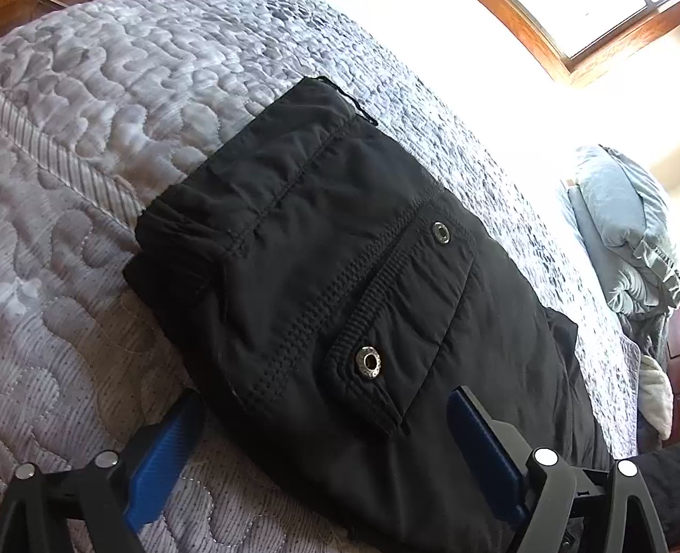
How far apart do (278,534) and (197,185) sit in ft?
0.504

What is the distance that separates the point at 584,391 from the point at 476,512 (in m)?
0.281

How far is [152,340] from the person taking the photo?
121mm

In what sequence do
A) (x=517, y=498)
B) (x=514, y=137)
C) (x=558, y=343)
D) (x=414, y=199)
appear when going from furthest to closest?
(x=514, y=137), (x=558, y=343), (x=414, y=199), (x=517, y=498)

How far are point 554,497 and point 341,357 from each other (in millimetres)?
89

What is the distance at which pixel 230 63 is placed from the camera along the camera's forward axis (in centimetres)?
21.5

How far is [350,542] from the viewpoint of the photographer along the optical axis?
0.126 m

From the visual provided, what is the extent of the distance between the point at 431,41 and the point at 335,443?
4.042 feet

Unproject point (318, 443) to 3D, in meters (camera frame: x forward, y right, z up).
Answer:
(0.107, -0.007, -0.060)

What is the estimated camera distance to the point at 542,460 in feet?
0.216

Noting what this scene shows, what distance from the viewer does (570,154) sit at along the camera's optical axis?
48.11 inches

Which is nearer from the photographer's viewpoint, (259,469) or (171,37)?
(259,469)

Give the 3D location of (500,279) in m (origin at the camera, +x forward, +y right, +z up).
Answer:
(0.204, 0.109, -0.001)

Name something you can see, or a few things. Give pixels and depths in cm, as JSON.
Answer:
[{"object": "black pants", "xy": [353, 309], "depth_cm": 13.6}, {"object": "quilted bed", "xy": [59, 202], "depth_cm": 11.2}]

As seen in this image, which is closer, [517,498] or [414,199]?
[517,498]

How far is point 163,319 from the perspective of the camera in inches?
4.74

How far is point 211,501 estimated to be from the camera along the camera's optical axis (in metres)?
0.102

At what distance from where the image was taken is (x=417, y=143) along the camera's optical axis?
13.38 inches
